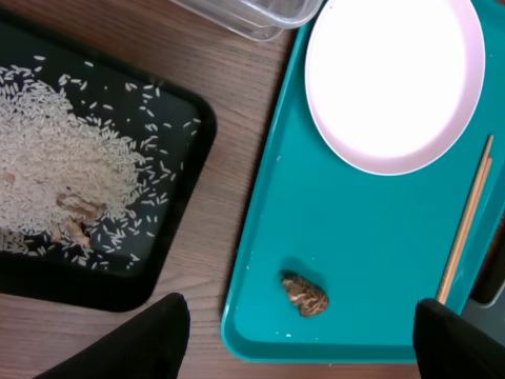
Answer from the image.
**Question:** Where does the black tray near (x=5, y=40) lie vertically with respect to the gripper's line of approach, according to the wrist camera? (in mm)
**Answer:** It's 62 mm up.

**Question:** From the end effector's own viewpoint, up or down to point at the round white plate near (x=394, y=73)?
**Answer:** Up in the wrist-cam view.

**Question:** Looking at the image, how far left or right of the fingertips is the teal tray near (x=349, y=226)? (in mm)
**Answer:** From here, 50 mm to the right.

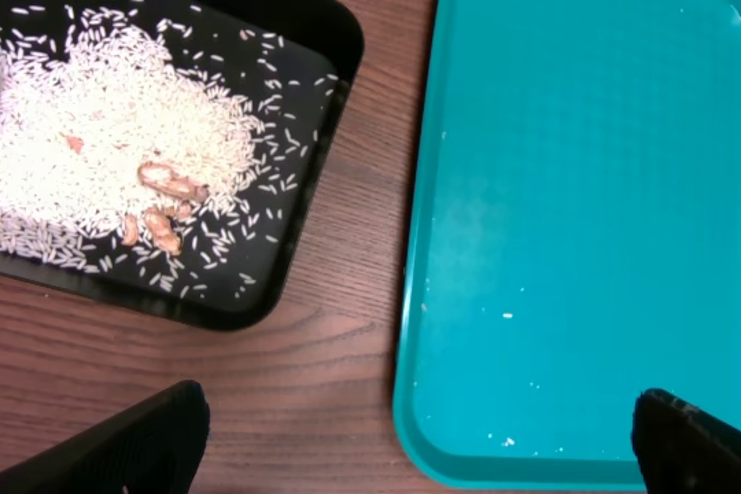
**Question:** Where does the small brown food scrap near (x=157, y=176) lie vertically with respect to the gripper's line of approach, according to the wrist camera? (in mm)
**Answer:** It's 3 mm up.

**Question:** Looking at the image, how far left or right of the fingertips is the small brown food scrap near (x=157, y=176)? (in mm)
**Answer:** From here, 140 mm to the left.

